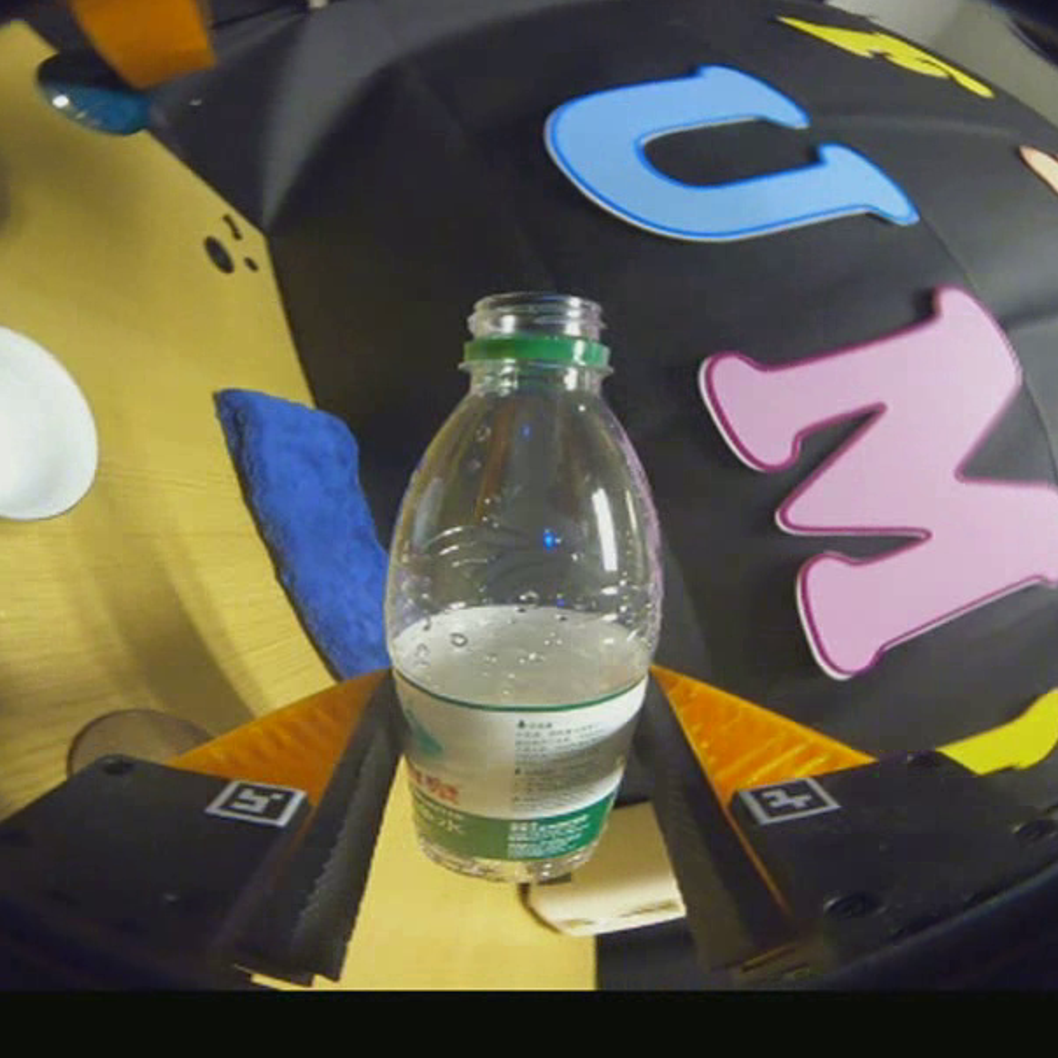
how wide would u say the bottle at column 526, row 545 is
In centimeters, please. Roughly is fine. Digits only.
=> 6
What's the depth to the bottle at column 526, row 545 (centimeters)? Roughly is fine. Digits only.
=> 11
